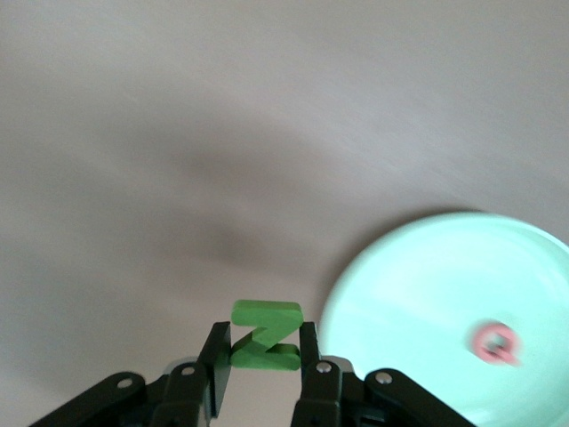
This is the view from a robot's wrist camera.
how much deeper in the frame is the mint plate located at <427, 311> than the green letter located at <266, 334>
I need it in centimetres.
Around 11.6 centimetres, I think.
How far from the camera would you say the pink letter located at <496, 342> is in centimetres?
26.0 centimetres from the camera.
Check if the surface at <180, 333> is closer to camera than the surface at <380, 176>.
no
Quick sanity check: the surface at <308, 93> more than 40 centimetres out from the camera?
no
